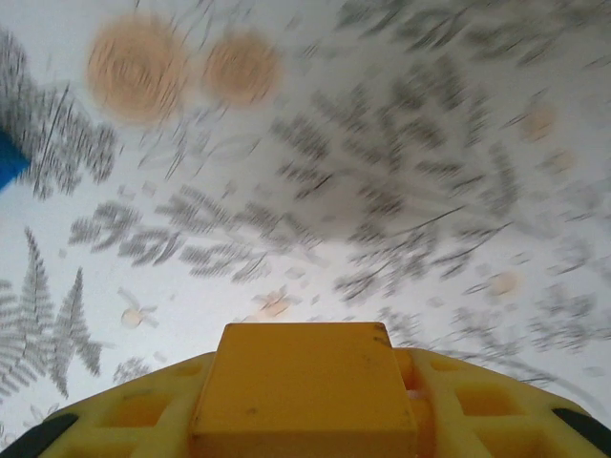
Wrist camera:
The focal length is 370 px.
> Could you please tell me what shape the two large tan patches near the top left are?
Roughly round
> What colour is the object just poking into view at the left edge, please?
The object at the left edge is blue.
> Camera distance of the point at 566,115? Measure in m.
0.146 meters.
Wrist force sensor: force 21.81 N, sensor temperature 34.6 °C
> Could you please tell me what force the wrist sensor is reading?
The wrist sensor is reading a force of 21.81 N.
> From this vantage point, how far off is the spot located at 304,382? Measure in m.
0.072 meters.
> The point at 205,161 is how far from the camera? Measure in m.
0.153 meters.
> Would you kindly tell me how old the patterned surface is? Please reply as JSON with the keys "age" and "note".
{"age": null, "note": "The age of the patterned surface can't be told from the photo."}
